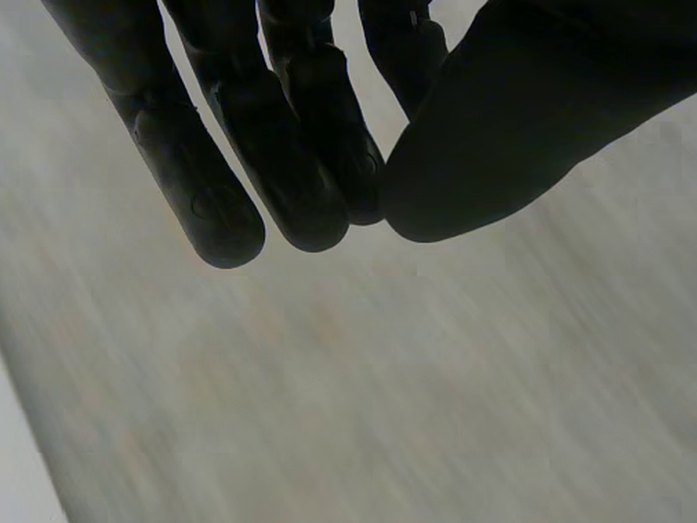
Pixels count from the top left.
point 54,180 z-depth - 64.7 centimeters.
less depth (point 104,108 vs point 468,420) - Point 468,420.
point 213,349 → point 54,180 length - 28.2 centimeters.
Euclidean point 648,265–point 468,420 - 26.1 centimeters.
point 57,119 camera range - 66.4 centimeters.
